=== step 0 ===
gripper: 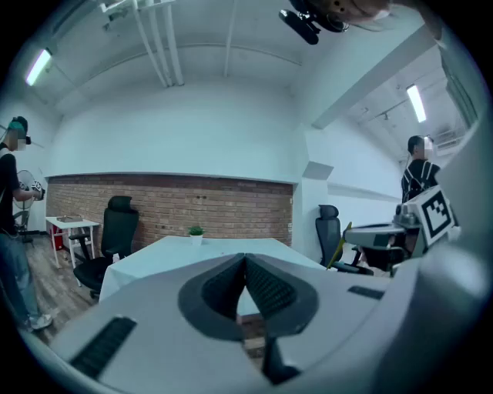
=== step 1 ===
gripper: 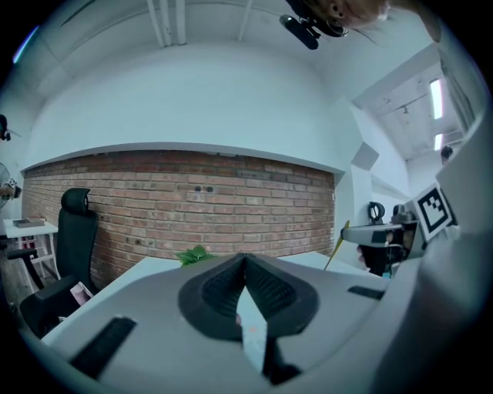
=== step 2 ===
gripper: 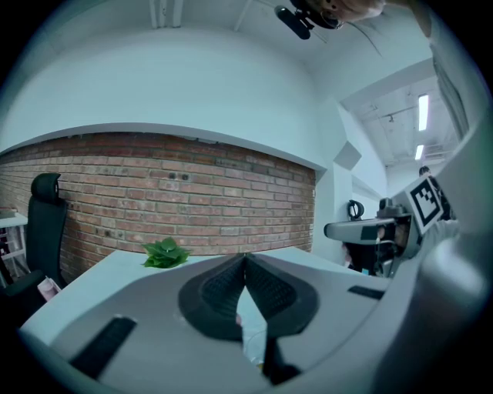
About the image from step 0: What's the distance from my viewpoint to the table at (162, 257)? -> 57.8 cm
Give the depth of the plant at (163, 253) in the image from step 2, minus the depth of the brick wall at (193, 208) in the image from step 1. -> -33.2 cm
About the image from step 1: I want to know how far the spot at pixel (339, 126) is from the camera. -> 80.8 cm
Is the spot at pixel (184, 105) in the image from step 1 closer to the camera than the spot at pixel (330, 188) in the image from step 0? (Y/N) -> Y
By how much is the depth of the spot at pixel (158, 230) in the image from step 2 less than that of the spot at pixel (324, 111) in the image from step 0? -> 47.1 cm
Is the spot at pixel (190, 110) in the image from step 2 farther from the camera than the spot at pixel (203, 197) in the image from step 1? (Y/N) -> N
